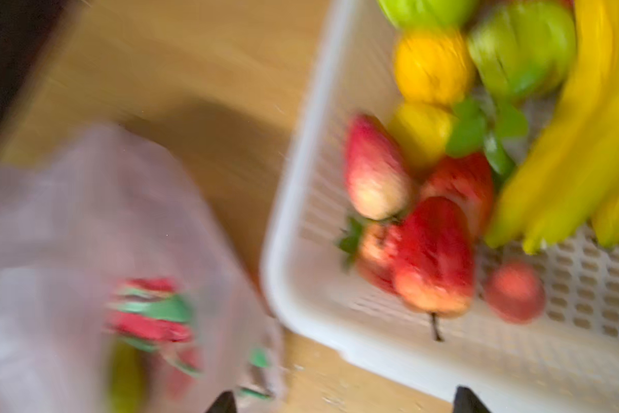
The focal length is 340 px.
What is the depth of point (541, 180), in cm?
22.4
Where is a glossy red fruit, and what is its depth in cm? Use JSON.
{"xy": [513, 288], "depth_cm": 22.2}
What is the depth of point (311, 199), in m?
0.23
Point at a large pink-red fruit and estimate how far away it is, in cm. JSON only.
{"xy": [462, 181], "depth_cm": 24.0}
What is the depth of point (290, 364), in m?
0.30
